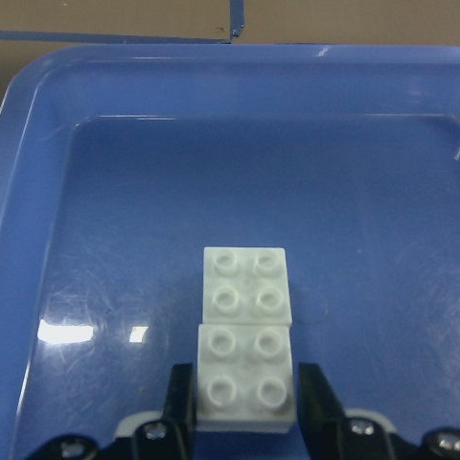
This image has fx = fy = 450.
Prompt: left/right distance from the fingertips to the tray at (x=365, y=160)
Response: right 6.7 centimetres

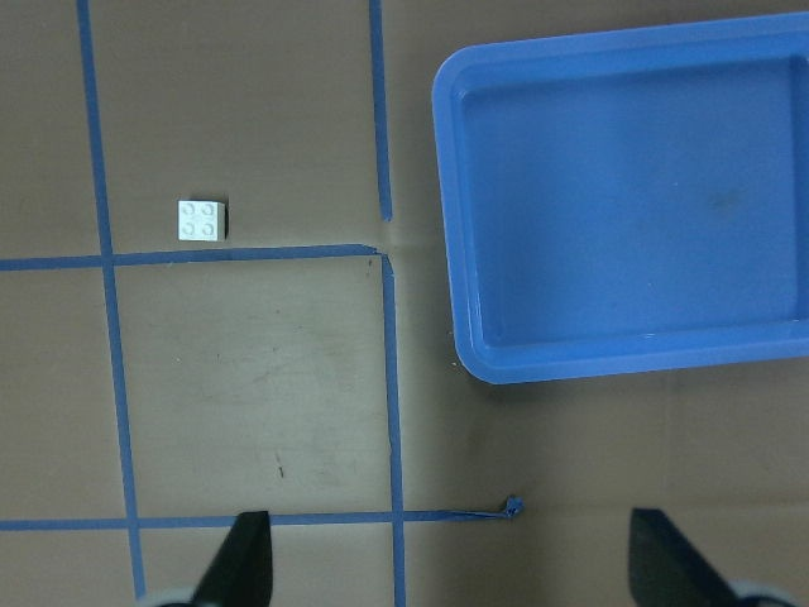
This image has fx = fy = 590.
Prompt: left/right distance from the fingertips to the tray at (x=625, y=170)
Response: right 16.4 centimetres

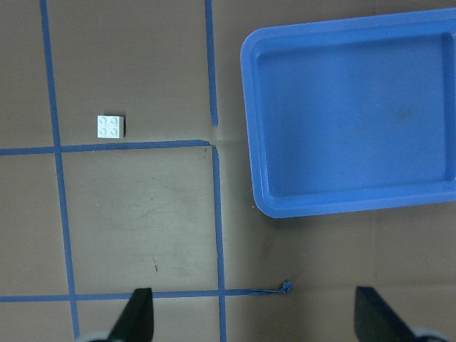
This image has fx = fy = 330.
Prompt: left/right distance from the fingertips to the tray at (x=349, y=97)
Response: right 16.1 centimetres

